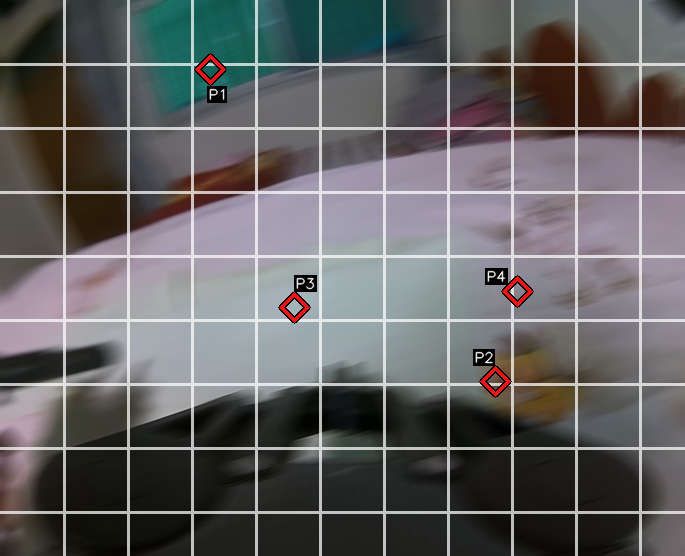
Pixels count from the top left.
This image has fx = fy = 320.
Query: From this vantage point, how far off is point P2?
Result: approx. 15.5 cm
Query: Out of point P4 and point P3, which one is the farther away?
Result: point P3
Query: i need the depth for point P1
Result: approx. 136.2 cm
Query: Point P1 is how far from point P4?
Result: approx. 195.3 cm
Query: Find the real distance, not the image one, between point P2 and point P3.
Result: approx. 14.5 cm
